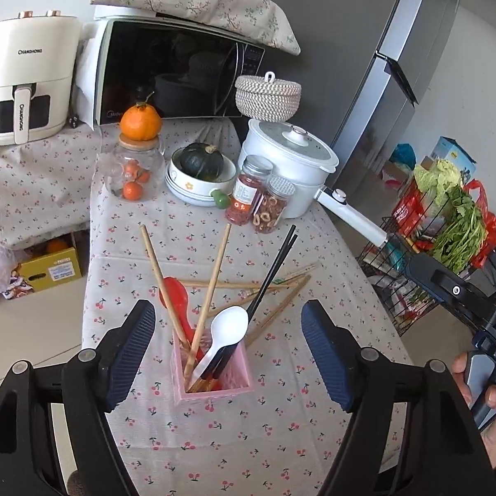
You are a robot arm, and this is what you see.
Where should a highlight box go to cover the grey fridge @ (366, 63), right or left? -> Right.
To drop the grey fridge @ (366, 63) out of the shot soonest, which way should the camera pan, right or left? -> Left.
